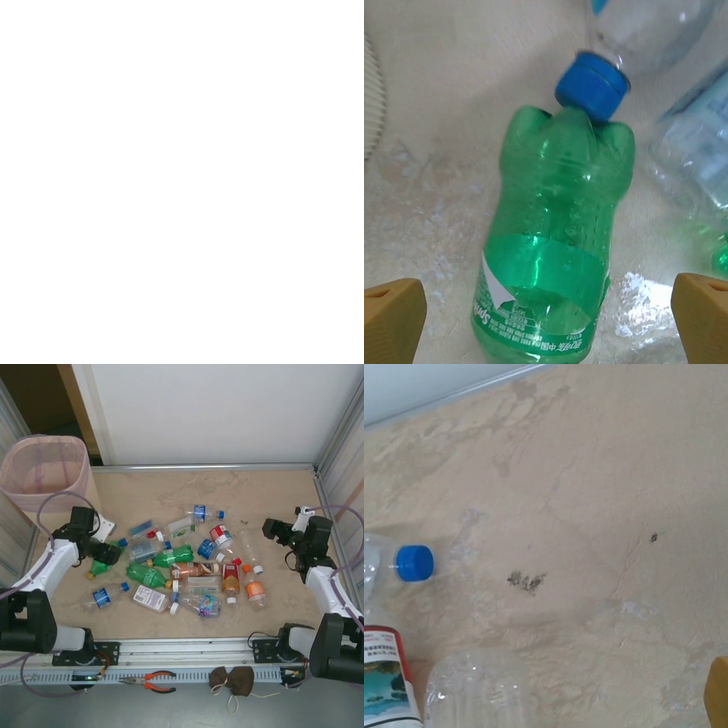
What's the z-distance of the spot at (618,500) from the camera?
approximately 308 millimetres
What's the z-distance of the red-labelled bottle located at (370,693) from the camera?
approximately 229 millimetres
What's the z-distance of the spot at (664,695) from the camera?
approximately 226 millimetres
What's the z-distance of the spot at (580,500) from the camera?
approximately 321 millimetres
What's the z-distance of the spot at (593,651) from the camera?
approximately 253 millimetres
